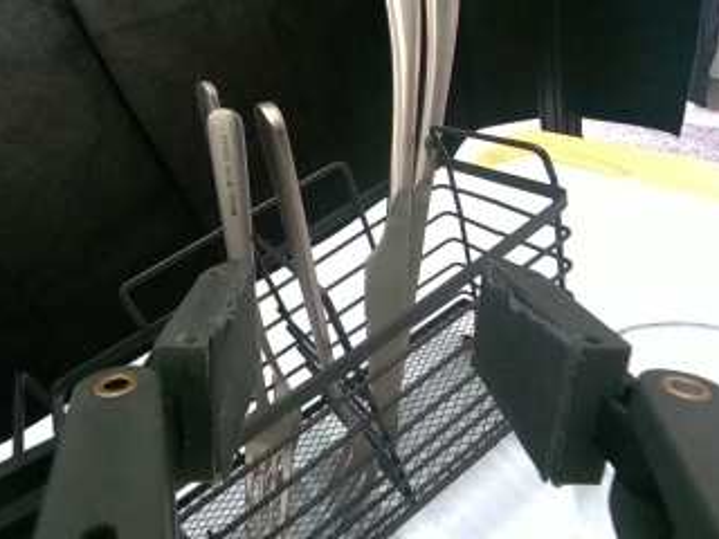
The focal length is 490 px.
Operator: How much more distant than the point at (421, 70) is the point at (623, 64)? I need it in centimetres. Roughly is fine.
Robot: 98 cm farther.
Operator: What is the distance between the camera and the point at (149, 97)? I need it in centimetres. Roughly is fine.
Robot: Maybe 95 cm.
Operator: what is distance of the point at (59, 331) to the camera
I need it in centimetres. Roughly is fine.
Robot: Approximately 100 cm.
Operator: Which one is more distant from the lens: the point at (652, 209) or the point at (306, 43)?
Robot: I think the point at (306, 43).
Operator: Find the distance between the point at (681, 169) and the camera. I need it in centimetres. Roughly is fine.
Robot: 41 cm.
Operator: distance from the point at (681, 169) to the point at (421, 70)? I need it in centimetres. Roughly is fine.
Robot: That's roughly 29 cm.
